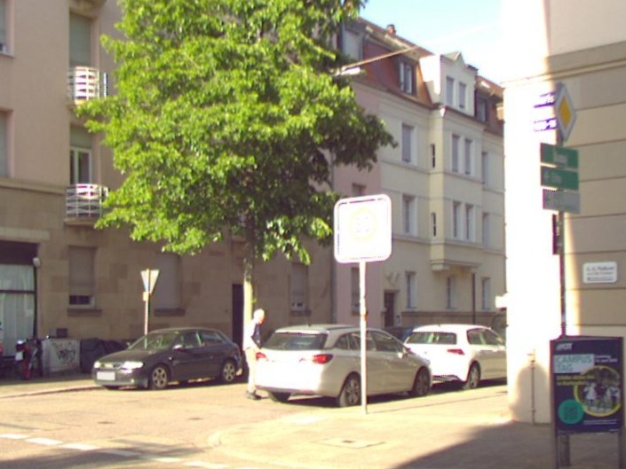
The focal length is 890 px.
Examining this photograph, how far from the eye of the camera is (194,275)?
29.6 meters

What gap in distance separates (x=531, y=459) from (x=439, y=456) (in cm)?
93

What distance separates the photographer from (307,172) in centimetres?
2471

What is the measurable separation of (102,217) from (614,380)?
1892 centimetres

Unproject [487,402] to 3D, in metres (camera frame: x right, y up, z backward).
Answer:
(2.89, -2.77, -15.24)

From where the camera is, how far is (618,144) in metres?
11.7

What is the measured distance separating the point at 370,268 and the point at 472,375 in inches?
752

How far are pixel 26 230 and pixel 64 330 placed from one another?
9.60 feet

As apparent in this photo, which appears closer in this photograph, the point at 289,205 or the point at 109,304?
the point at 289,205

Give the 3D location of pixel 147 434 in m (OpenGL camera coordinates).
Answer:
(-2.24, -2.63, -11.66)

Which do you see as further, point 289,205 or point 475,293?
point 475,293

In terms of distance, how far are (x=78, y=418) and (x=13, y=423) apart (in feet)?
3.67

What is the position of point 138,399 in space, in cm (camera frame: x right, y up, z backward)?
(-337, -309, -1671)

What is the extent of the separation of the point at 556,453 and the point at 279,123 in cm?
1234

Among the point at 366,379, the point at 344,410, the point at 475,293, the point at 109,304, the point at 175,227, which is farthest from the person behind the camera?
the point at 475,293

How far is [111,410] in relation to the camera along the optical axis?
1480 centimetres

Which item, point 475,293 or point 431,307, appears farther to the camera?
point 475,293

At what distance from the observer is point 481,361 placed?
20.8 metres

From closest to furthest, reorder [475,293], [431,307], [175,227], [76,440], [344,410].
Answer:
[76,440], [344,410], [175,227], [431,307], [475,293]

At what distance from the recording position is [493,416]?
499 inches

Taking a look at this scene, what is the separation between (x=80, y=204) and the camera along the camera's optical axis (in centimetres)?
2488

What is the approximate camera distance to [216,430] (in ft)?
41.4

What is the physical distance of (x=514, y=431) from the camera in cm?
1093
